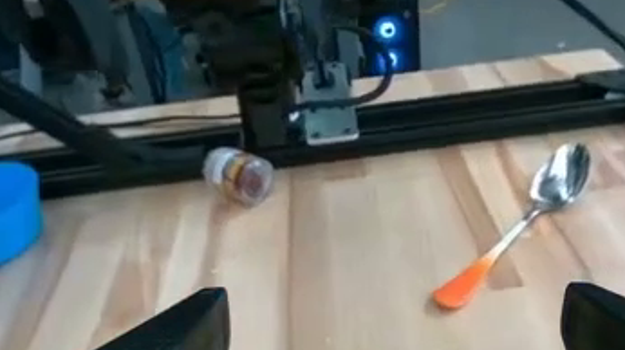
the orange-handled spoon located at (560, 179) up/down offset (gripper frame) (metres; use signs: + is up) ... -0.080
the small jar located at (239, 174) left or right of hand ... left
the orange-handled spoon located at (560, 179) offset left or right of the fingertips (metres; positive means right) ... +0.153
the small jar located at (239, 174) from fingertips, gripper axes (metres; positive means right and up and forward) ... -0.112, -0.086, +0.396
